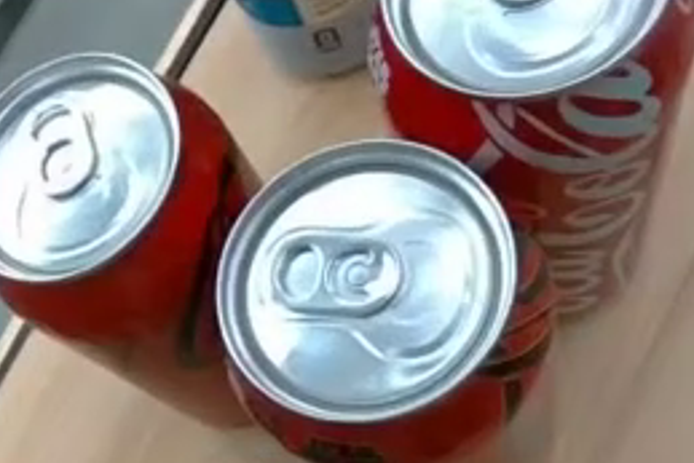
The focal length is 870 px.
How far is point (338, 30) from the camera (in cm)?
28.8
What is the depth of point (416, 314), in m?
0.147
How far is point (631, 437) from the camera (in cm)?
28.7
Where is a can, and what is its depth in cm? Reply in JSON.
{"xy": [103, 183], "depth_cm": 17.7}
